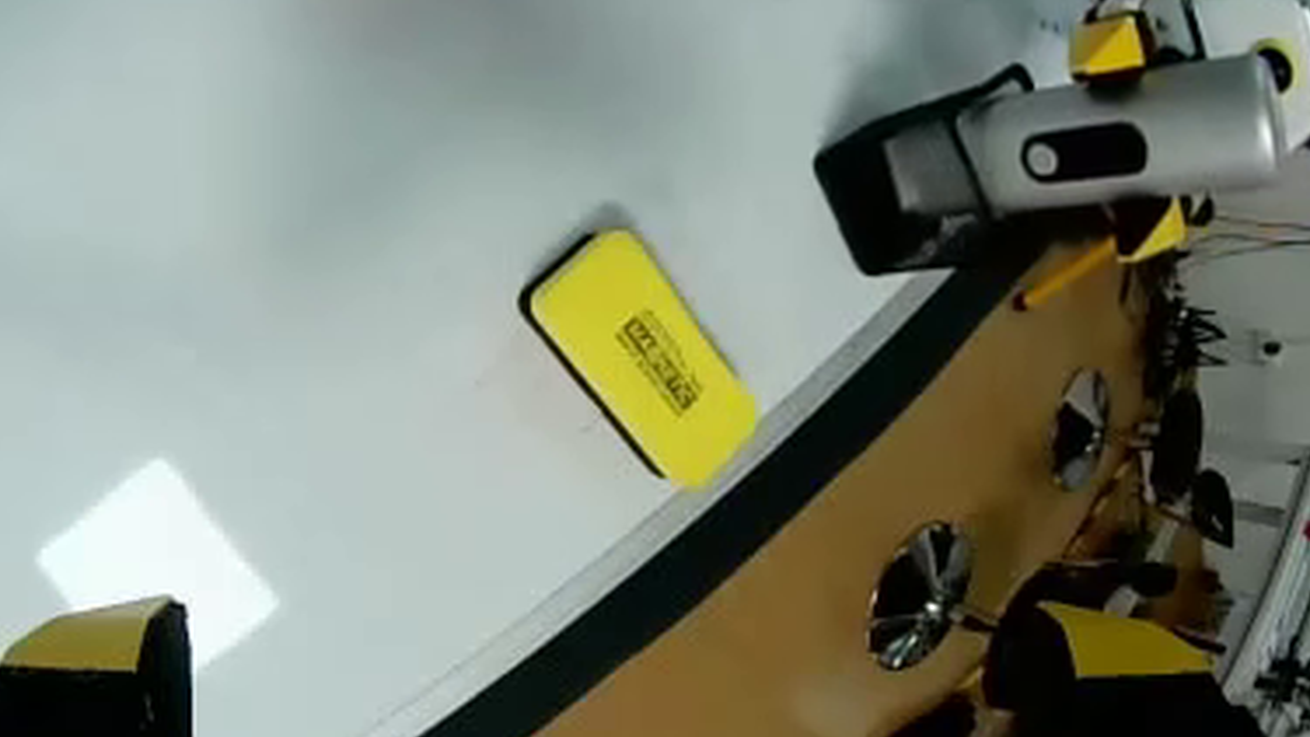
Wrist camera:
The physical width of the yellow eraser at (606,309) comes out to 5.3 cm.
